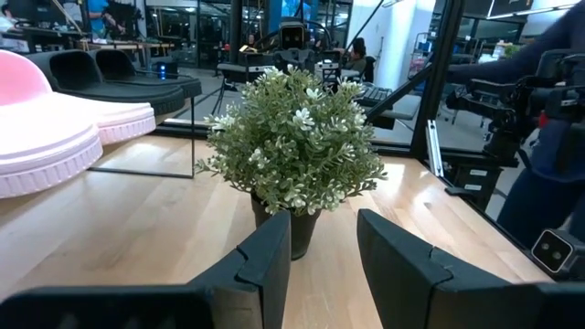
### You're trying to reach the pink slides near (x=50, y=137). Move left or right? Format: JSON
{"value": "left"}

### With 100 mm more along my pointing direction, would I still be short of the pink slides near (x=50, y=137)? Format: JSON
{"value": false}

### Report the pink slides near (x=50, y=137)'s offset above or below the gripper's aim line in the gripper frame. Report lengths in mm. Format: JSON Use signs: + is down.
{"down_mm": -12}

